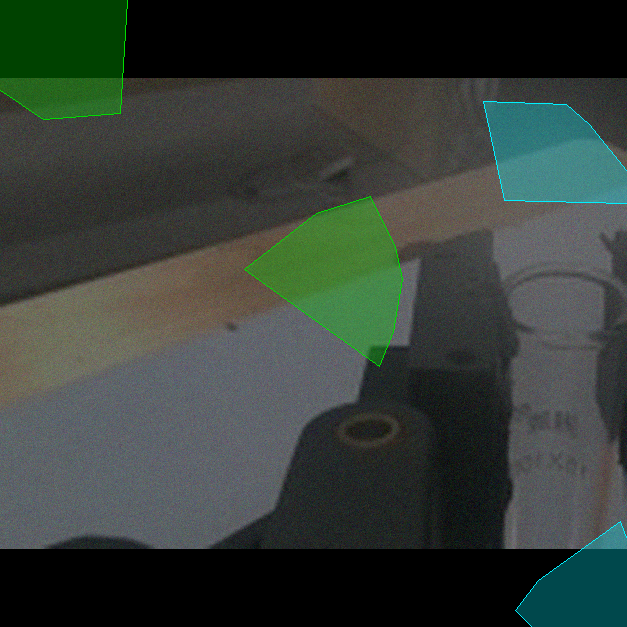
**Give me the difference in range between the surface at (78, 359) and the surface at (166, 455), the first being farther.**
8.3 centimeters

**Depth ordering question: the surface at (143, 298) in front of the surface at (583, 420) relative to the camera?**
No

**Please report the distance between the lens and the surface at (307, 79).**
253.2 centimeters

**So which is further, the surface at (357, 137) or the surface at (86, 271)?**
The surface at (357, 137)

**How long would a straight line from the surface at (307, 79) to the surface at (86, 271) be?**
109.7 centimeters

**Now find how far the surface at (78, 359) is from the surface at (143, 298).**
5.9 centimeters

